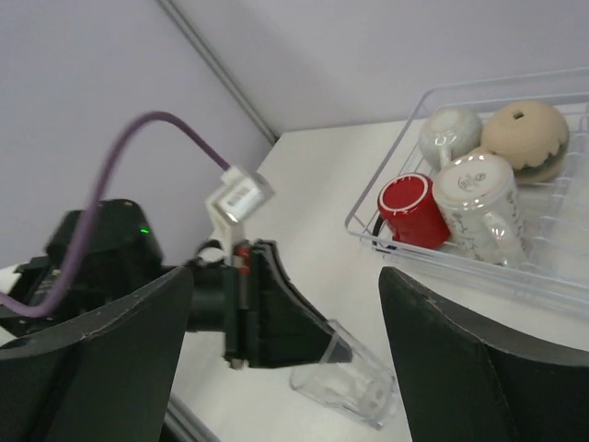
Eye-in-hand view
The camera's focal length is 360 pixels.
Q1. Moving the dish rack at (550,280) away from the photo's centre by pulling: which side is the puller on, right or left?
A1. right

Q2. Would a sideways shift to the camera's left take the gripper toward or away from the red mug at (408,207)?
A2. away from

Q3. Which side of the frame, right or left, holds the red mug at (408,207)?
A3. right

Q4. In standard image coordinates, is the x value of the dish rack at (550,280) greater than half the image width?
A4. yes

